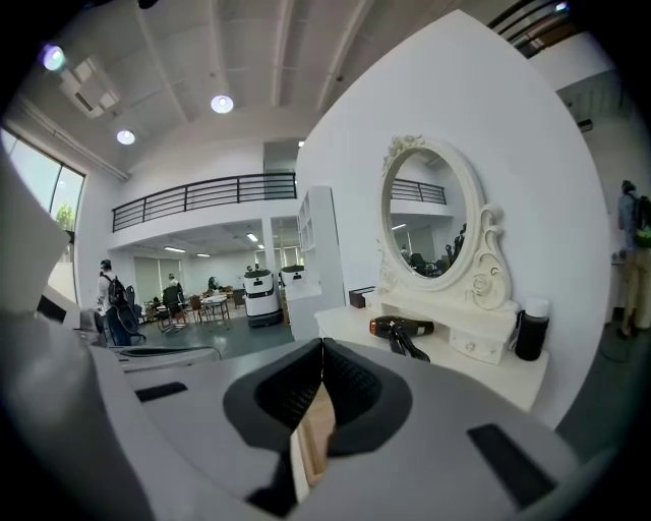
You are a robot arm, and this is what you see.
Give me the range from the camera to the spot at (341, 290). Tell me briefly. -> 1.57 m or so.
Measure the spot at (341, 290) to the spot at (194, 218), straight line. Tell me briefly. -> roughly 3.93 m
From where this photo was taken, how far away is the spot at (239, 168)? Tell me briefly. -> Somewhere near 3.46 m.
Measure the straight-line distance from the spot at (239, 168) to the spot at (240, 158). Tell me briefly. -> Around 0.35 m.
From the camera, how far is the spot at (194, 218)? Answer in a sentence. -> The spot at (194, 218) sits about 3.05 m away.
